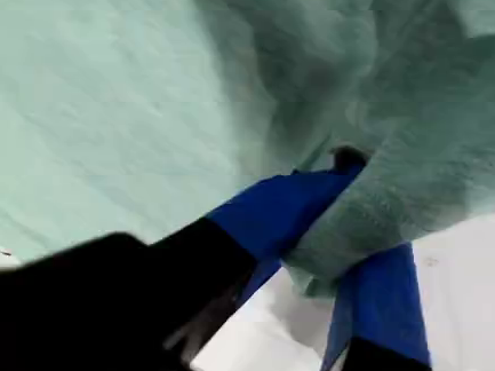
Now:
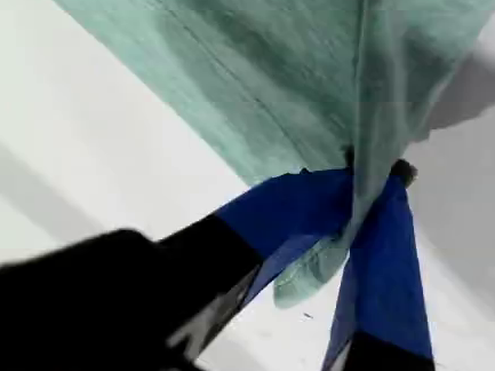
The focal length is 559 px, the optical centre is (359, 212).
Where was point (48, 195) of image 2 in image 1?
out of view
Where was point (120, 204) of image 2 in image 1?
out of view
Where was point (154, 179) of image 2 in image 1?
out of view
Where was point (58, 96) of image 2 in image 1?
out of view
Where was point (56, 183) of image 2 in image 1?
out of view
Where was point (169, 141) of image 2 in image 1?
out of view
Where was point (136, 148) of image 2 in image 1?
out of view
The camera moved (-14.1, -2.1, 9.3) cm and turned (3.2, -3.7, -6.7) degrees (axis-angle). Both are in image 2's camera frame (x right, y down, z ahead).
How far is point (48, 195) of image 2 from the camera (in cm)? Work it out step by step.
In image 1: out of view, so can't triangulate
Depth by eye ≈ 24.5 cm
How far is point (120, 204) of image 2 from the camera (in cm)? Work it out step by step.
In image 1: out of view, so can't triangulate
Depth by eye ≈ 23.4 cm
